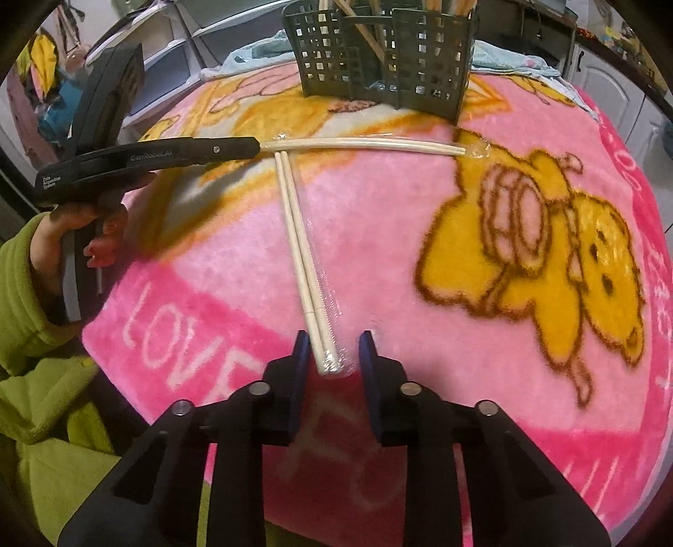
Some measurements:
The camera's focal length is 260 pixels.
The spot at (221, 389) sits 0.12 m from the camera.
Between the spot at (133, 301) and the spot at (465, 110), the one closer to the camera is the spot at (133, 301).
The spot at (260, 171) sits 0.19 m from the camera.
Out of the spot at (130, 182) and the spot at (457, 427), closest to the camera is the spot at (457, 427).
